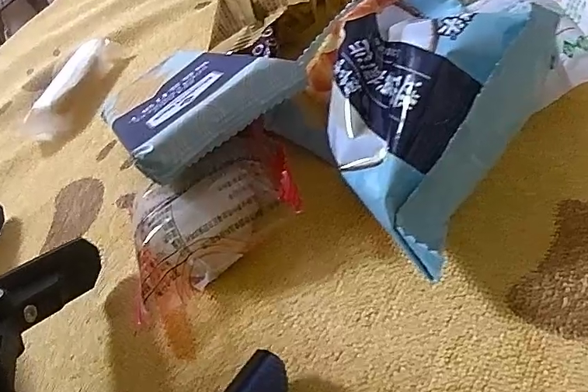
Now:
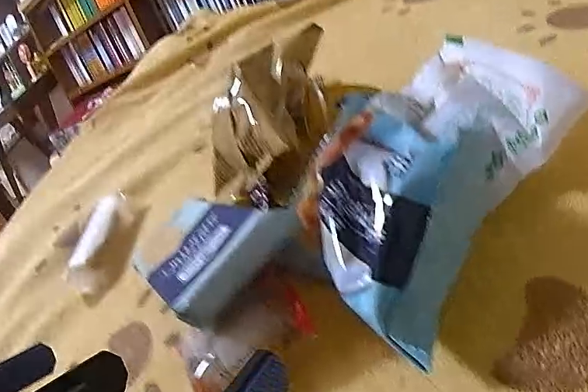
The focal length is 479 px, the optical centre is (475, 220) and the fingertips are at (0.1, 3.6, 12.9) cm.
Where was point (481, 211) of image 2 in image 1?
[527, 107]
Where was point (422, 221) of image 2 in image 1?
[468, 94]
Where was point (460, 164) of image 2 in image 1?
[524, 41]
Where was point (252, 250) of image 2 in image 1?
[243, 99]
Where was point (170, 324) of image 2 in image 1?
[128, 182]
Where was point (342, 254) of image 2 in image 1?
[353, 123]
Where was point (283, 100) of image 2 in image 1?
out of view
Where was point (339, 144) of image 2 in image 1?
[373, 3]
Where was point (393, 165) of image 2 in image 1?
[444, 25]
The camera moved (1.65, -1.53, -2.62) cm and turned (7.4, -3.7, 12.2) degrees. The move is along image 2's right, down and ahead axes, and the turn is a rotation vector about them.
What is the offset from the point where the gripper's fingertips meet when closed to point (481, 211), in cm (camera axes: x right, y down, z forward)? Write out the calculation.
Same point in image 1: (527, 107)
Lens distortion: small
With the camera's turn undone = (527, 107) rotated by (-7.4, 3.7, -12.2) degrees = (539, 158)
Disparity in x = 539 − 481 = 58 px
Pixels from centre = 539 − 475 = 64 px
Depth = (focal length × move right − pixels from centre × move ahead) ÷ disparity = (479 × 1.65 − 64 × (-2.62)) ÷ 58 = (790.35 − (-167.68)) ÷ 58 = 958.03 ÷ 58 = 16.5 cm
Right of the camera = (x − centre x) × depth ÷ focal length = (481 − 475) × 16.5 ÷ 479 = 0.2 cm
Down from the camera = (y − centre y) × depth ÷ focal length = (211 − 220) × 16.5 ÷ 479 = -0.3 cm
Offset = (right, down, depth) − fingertips = (0.2, -0.3, 16.5) − (0.1, 3.6, 12.9) = (0.1, -3.9, 3.6) cm
Between the fingers? no
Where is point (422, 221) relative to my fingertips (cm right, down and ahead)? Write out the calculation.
Same point in image 1: (468, 94)
Lens distortion: small
With the camera's turn undone = (468, 94) rotated by (-7.4, 3.7, -12.2) degrees = (479, 159)
Disparity in y = 159 − 221 = -62 px
Pixels from centre = 159 − 220 = -61 px
Depth = (focal length × move down − pixels from centre × move ahead) ÷ disparity = (479 × (-1.53) − (-61) × (-2.62)) ÷ (-62) = (-732.87 − 159.82) ÷ (-62) = -892.69 ÷ (-62) = 14.4 cm
Right of the camera = (x − centre x) × depth ÷ focal length = (422 − 475) × 14.4 ÷ 479 = -1.6 cm
Down from the camera = (y − centre y) × depth ÷ focal length = (221 − 220) × 14.4 ÷ 479 = 0.0 cm
Offset = (right, down, depth) − fingertips = (-1.6, 0.0, 14.4) − (0.1, 3.6, 12.9) = (-1.7, -3.6, 1.5) cm
Between the fingers? no
